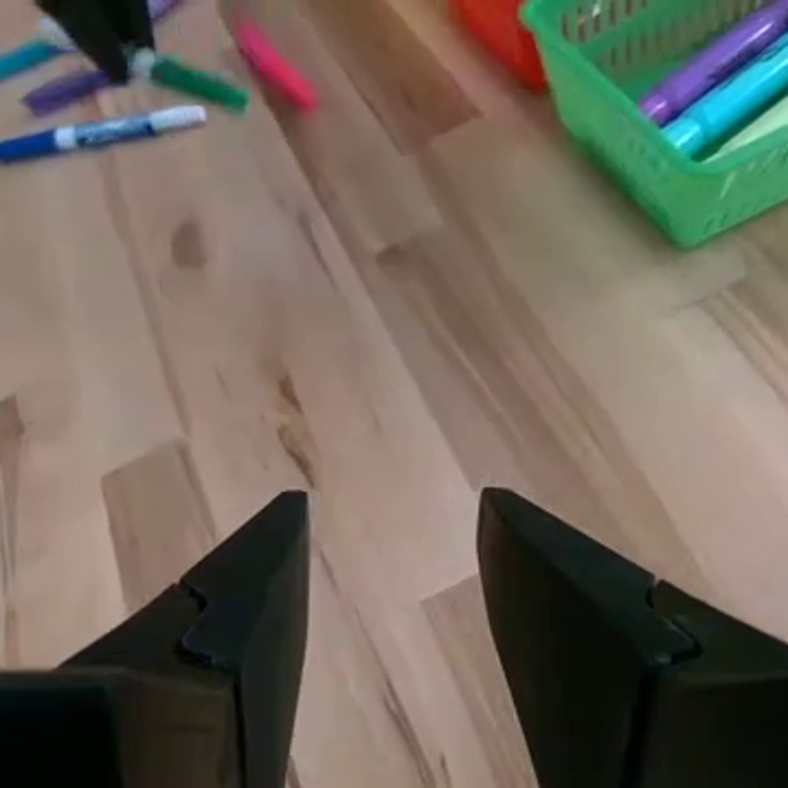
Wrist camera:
> If arms enter from the left and right edges of the photo and the nearer arm always does the grasp, should the left arm take the purple marker seen at (747, 40)?
no
> If I flick the green basket seen at (615, 42) sideways toward whichever left-or-right border of the image is farthest, does it go right or left?
left
> From the wrist camera's view, which side of the purple marker seen at (747, 40) faces toward the gripper: right or left?
left
> Which thirds line could the green basket seen at (615, 42) reach without crossing the centre of the frame: right or left?
right
